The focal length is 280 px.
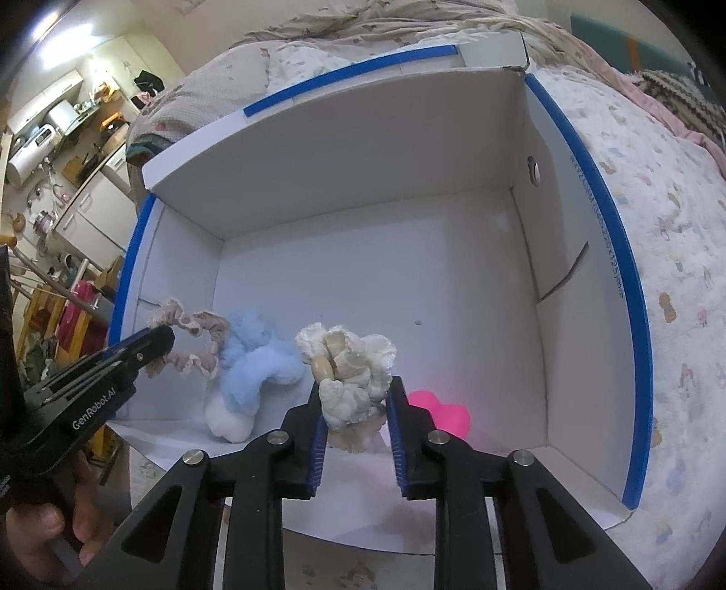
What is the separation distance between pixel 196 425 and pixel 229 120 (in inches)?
16.14

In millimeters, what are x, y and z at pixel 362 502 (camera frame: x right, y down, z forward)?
(1, 85, 105)

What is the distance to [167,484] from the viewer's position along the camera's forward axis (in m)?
0.05

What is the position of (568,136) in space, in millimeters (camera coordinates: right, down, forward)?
(97, -83, 82)

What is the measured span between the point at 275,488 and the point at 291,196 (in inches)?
9.34

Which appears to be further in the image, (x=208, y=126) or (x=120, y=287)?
(x=208, y=126)

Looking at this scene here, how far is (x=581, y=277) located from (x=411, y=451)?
118mm

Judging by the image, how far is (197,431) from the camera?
20.0cm

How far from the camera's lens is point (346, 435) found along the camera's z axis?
104mm

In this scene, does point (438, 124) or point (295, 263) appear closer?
point (438, 124)

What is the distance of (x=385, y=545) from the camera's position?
0.233ft

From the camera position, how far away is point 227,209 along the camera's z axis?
0.25 meters

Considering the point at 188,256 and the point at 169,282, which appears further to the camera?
the point at 188,256

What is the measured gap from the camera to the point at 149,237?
203 millimetres

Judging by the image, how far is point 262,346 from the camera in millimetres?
196

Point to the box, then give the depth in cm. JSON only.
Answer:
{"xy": [363, 149], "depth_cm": 18.2}

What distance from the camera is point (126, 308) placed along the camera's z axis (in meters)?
0.18

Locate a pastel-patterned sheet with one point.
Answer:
[672, 272]

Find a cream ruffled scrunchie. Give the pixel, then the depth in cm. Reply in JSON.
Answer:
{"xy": [348, 363], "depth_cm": 11.3}

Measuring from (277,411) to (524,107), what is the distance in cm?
29.3
